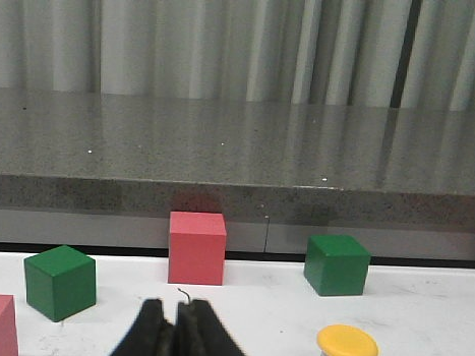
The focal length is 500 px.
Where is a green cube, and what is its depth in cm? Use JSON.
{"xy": [60, 275], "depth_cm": 44.7}
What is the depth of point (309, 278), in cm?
54.9
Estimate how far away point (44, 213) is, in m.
0.58
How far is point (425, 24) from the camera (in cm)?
109.4
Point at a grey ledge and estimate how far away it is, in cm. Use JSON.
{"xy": [69, 163], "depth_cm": 60.6}
